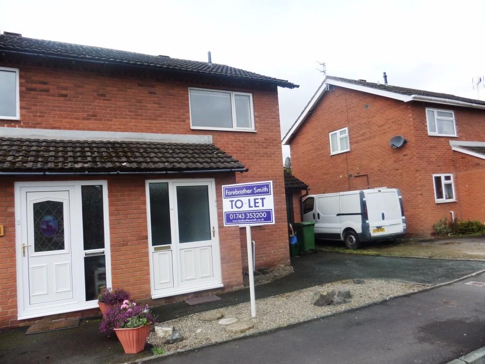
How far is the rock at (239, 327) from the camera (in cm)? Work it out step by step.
Edge pixels: (225, 329), (254, 325)
Actual size ~ 37.2 cm
Size in the image = sqrt((254 - 225)**2 + (329 - 325)**2) = 29 px
Focal length ~ 340 px
Distance = focal length * actual size / size in the image = 340 * 37.2 / 29 = 436.1 cm
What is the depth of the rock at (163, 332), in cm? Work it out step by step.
Edge pixels: (154, 330), (173, 330)
Actual size ~ 24.2 cm
Size in the image = 173 - 154 = 19 px
Distance = focal length * actual size / size in the image = 340 * 24.2 / 19 = 433.1 cm
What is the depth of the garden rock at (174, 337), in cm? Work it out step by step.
Edge pixels: (167, 342), (181, 333)
Actual size ~ 20.4 cm
Size in the image = sqrt((181 - 167)**2 + (342 - 333)**2) = 17 px
Distance = focal length * actual size / size in the image = 340 * 20.4 / 17 = 408.0 cm
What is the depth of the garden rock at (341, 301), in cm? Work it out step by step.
Edge pixels: (333, 301), (350, 299)
Actual size ~ 27.0 cm
Size in the image = sqrt((350 - 333)**2 + (301 - 299)**2) = 17 px
Distance = focal length * actual size / size in the image = 340 * 27.0 / 17 = 540.0 cm
